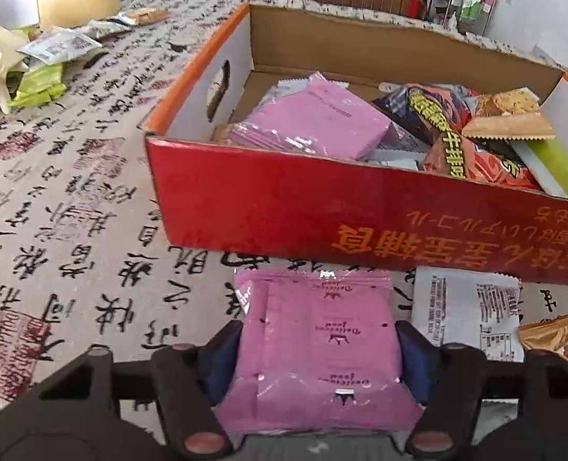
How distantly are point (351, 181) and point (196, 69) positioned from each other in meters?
0.111

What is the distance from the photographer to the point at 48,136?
0.272 m

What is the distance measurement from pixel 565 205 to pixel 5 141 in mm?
399

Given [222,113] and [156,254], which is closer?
[156,254]

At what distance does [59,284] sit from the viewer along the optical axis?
7.17 inches

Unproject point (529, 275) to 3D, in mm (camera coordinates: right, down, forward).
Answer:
(142, 26, 193)

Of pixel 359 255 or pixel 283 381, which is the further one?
pixel 359 255

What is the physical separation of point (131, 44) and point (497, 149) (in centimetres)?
41.1

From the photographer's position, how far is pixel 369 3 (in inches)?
39.72

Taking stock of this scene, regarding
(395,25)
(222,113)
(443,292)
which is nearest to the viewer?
(443,292)

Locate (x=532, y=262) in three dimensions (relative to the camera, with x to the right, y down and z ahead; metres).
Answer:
(0.138, 0.018, 0.185)

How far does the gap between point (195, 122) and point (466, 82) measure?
0.887 ft

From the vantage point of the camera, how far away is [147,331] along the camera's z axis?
171 mm

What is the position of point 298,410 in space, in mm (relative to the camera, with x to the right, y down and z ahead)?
(3, 54, 108)

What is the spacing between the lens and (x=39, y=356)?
0.505 feet

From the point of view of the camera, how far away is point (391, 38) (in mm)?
312

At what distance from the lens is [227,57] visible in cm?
26.1

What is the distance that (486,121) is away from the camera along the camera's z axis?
22.3 cm

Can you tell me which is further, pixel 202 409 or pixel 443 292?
pixel 443 292

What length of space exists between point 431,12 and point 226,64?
6.850 feet

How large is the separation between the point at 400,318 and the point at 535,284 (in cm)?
9.7

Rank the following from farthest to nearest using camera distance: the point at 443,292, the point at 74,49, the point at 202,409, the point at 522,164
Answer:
1. the point at 74,49
2. the point at 522,164
3. the point at 443,292
4. the point at 202,409

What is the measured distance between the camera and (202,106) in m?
0.220
